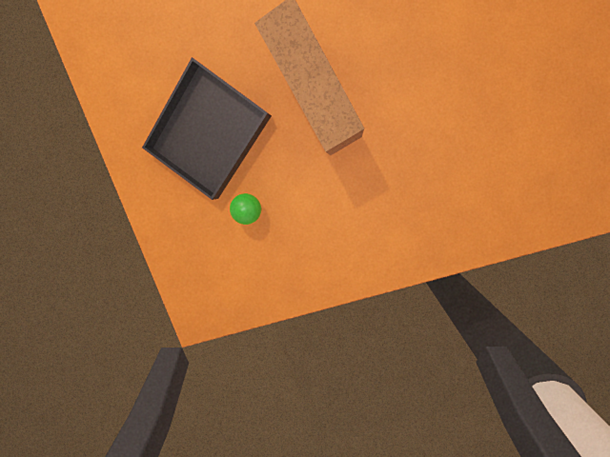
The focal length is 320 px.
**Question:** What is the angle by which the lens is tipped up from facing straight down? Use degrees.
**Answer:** 13

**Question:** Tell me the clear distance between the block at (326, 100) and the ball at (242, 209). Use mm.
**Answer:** 113

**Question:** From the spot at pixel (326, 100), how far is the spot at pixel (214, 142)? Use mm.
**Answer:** 183

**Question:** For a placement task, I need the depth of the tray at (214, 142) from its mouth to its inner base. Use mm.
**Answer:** 19

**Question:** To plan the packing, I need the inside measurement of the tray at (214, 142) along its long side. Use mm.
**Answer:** 132

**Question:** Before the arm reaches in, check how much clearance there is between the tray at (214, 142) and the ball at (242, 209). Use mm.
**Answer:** 24

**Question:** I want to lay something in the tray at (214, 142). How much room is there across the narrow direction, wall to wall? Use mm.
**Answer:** 115

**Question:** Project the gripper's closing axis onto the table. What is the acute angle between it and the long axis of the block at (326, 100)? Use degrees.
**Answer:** 60

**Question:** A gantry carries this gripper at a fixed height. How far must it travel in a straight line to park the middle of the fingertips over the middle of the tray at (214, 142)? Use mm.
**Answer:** 226

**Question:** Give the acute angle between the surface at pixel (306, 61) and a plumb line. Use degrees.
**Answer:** 90

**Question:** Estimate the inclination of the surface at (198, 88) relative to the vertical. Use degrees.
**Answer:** 90

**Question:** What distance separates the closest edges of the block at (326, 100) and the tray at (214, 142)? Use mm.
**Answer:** 43

